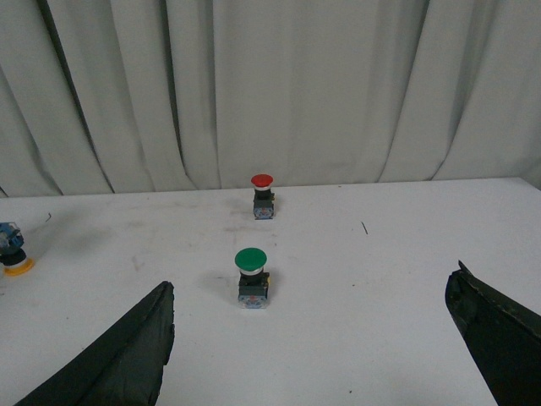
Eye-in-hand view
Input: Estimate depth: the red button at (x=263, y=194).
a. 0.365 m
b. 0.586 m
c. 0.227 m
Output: b
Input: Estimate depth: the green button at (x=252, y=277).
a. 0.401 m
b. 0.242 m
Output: a
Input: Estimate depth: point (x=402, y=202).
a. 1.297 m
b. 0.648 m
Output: b
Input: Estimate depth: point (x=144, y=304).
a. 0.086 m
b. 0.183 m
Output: a
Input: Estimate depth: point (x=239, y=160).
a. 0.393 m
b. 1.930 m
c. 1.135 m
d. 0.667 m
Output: d
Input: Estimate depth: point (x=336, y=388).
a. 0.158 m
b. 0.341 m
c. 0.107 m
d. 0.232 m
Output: b
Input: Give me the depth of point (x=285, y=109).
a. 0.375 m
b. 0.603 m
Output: b
